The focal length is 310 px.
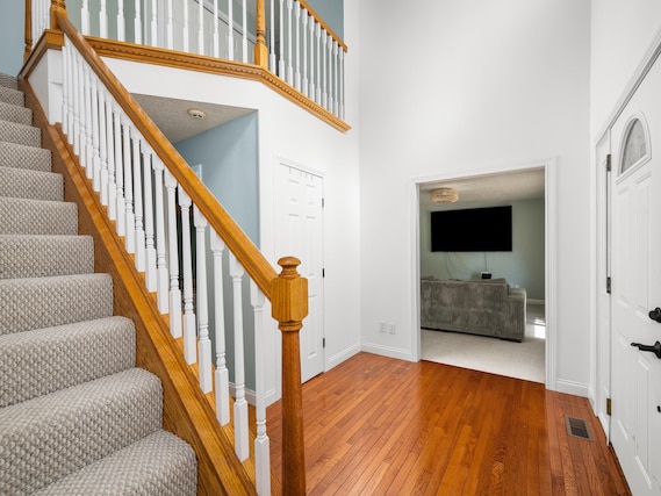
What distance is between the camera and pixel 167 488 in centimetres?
97

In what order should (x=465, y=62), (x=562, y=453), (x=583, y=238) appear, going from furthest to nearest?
(x=465, y=62)
(x=583, y=238)
(x=562, y=453)

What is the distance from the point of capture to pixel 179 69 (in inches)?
90.5

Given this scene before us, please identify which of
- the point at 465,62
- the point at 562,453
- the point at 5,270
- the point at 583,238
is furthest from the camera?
the point at 465,62

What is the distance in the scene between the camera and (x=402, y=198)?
3377mm

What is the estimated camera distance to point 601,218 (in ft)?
6.84

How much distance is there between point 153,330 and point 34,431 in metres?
0.44

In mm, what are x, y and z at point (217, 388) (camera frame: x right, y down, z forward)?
(-388, 488, 1104)

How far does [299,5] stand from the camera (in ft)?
9.64

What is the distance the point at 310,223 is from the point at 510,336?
288 centimetres

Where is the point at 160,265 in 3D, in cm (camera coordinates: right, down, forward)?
(-70, 7, 134)

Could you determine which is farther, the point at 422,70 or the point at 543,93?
the point at 422,70

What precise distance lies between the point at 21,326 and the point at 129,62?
6.10 feet

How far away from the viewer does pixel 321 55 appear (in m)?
3.52

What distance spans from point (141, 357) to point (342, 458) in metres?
1.27

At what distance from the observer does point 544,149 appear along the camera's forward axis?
8.62ft

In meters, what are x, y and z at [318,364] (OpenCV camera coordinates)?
(-0.10, 1.13, 3.05)

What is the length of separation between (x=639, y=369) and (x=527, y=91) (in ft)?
7.84

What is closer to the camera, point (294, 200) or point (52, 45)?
point (52, 45)

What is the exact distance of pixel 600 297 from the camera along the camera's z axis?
2.14 metres

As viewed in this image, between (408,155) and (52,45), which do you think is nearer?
(52,45)

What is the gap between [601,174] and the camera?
2100 mm

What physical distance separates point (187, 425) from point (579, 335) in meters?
2.91
